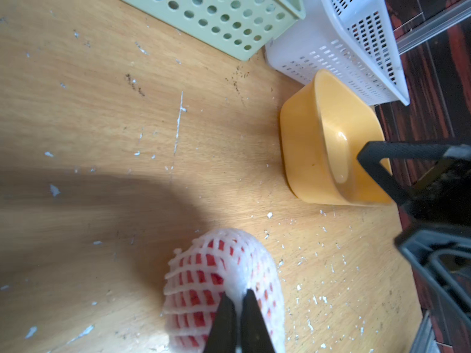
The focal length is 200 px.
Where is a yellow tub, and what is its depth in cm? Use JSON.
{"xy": [329, 123], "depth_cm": 36.2}
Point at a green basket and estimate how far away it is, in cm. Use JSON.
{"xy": [236, 25], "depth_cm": 20.2}
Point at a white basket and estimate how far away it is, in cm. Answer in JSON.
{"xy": [343, 39], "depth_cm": 20.8}
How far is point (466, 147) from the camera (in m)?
0.141
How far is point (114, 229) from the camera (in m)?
0.139
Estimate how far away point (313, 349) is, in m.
0.249
